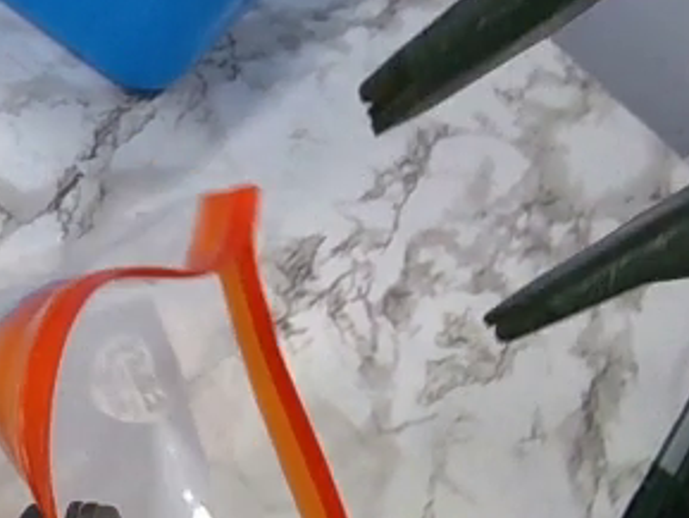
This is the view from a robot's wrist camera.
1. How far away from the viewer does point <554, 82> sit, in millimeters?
740 mm.
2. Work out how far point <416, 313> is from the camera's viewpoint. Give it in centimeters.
55.0 cm.
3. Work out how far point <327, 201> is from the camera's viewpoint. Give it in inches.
22.2 in.
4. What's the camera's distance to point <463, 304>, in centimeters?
57.3 cm.
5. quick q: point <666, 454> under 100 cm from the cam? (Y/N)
Y.
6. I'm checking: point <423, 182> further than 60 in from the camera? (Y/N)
N.
